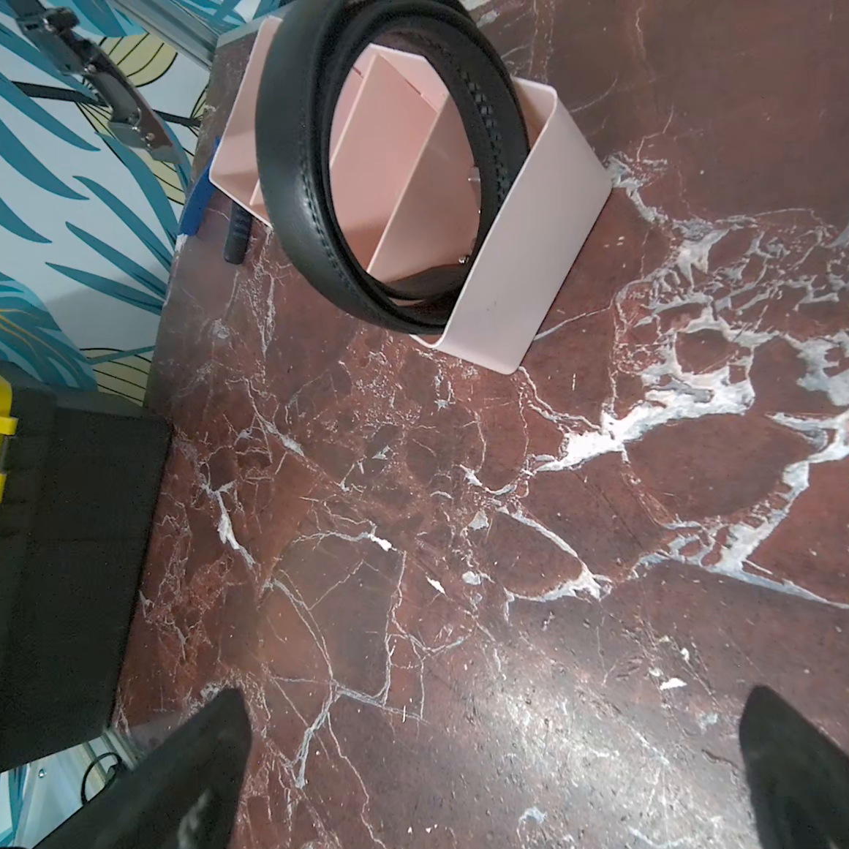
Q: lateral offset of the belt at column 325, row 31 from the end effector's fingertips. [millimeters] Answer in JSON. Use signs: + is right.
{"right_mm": -56}
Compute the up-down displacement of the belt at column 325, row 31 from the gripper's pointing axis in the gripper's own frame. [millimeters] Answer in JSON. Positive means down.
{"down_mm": -125}
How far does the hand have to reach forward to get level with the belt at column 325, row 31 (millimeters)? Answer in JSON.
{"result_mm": 135}
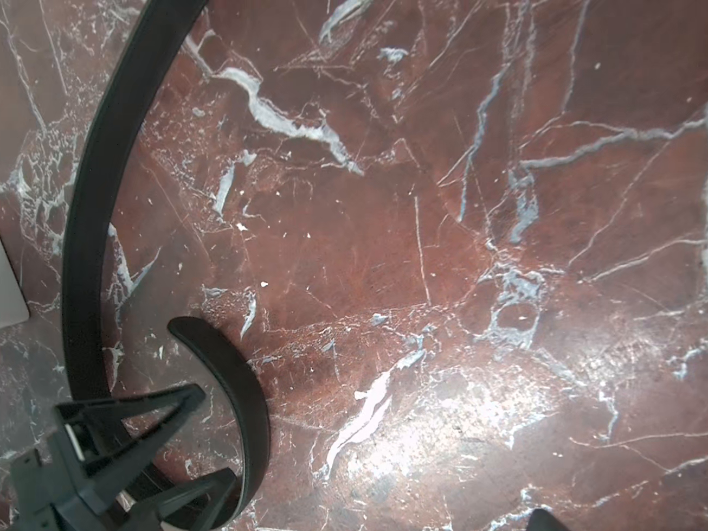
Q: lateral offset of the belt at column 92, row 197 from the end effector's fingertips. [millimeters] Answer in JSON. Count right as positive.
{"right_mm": -196}
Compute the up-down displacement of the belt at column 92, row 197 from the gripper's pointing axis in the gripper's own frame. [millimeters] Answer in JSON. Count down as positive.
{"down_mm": -40}
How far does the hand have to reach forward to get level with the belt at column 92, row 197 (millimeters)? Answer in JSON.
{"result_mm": 234}
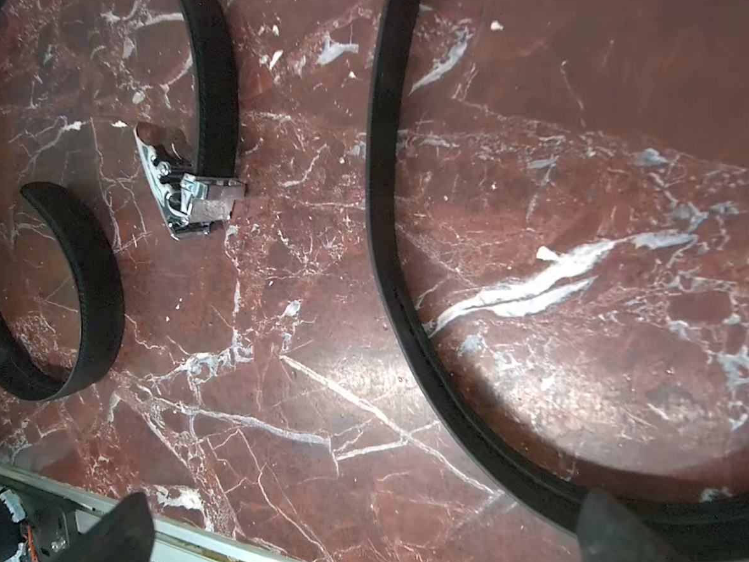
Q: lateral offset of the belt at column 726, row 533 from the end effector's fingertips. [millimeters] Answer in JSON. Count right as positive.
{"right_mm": 150}
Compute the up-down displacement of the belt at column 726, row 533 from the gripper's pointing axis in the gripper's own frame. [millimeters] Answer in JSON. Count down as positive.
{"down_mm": 83}
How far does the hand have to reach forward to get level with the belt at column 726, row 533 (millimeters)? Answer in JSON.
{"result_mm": 52}
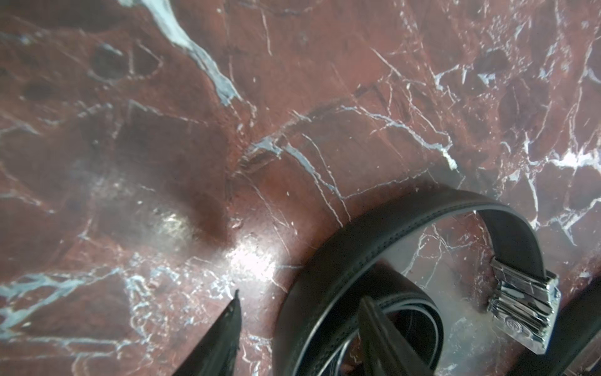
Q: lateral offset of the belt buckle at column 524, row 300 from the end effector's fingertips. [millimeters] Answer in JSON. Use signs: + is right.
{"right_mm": 214}
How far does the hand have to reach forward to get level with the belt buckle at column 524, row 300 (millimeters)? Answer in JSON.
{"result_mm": 70}
